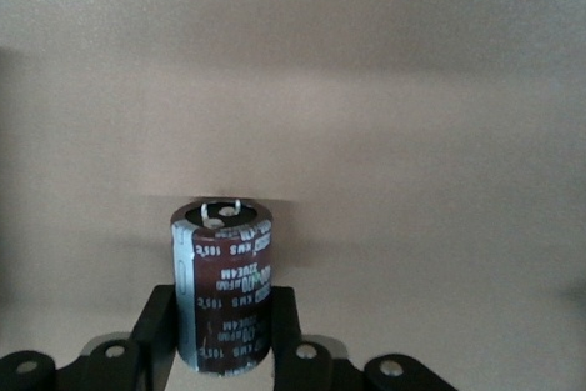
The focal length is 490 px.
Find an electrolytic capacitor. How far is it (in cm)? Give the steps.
Pixel: (221, 236)
Opposite edges: (221, 200), (221, 374)
Size in the image = 374 - 200 = 174 px
True size ≈ 5.1 cm
Distance from the camera = focal length × true size / size in the image = 490 × 5.1 / 174 = 14.4 cm
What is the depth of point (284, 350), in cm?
12.0
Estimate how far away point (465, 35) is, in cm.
13.3
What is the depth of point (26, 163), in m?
0.161
